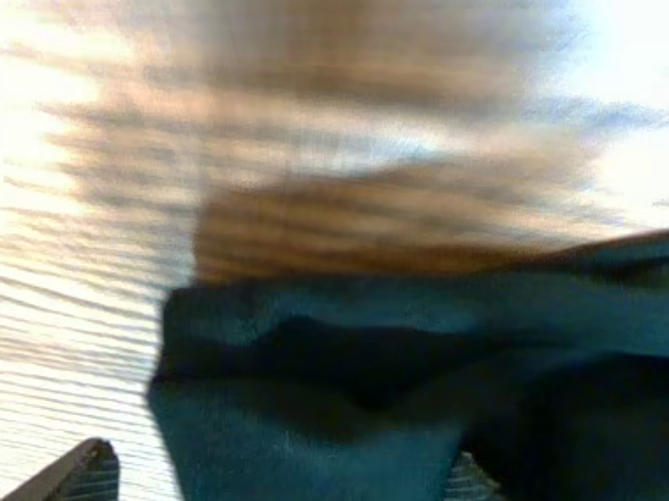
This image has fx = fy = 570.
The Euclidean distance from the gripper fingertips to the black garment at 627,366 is 6.5 centimetres.
